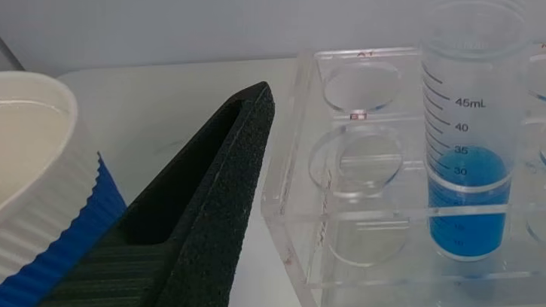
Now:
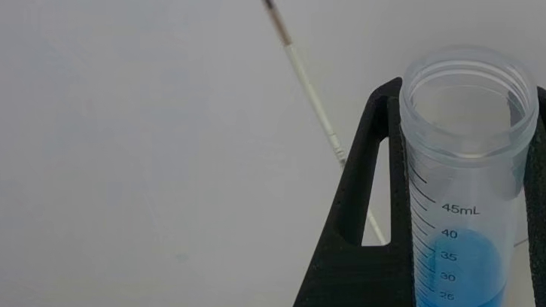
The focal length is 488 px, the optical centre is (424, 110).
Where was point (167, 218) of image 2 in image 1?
out of view
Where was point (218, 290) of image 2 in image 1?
out of view
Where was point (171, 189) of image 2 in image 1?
out of view
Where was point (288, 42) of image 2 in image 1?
out of view
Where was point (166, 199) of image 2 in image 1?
out of view
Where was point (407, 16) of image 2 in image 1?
out of view
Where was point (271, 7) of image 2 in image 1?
out of view
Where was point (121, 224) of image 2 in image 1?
out of view
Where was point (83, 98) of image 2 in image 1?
out of view
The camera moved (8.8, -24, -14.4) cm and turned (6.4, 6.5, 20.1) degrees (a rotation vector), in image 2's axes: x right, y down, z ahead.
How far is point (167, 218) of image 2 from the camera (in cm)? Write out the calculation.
In image 1: out of view, so can't triangulate
Estimated depth ≈ 33.6 cm
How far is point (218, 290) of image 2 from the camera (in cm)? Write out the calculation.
In image 1: out of view, so can't triangulate
Estimated depth ≈ 38.8 cm
